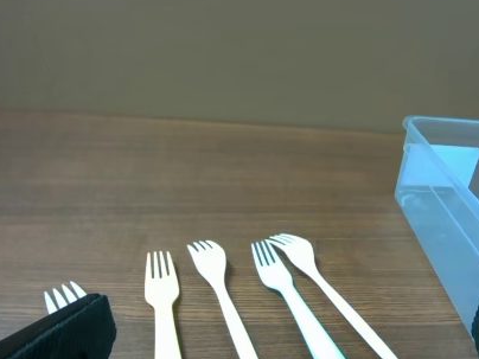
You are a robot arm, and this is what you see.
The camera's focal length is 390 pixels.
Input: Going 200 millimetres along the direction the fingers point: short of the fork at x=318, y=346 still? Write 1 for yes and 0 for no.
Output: 0
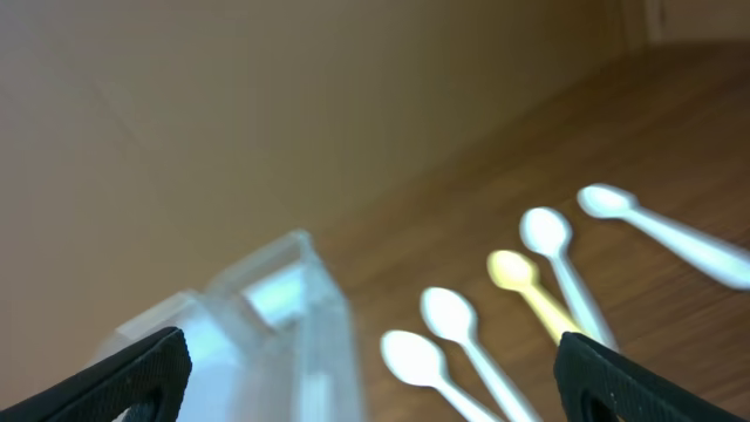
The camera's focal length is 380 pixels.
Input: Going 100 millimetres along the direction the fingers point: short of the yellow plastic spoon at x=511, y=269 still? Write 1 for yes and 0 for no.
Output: 1
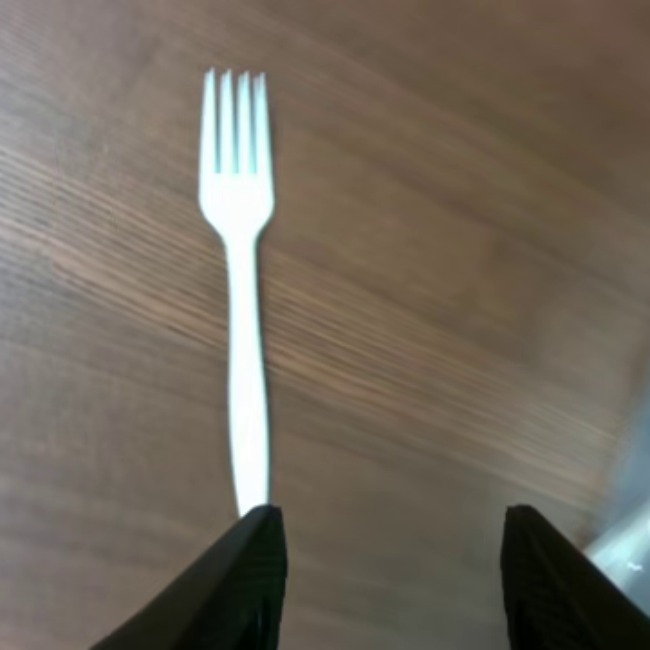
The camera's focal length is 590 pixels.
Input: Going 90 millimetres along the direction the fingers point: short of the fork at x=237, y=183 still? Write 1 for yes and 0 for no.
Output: 1
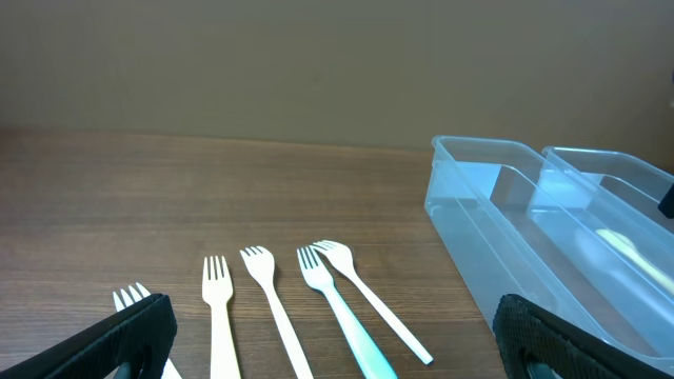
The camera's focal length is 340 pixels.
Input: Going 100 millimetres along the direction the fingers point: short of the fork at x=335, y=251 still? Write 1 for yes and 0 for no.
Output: 1
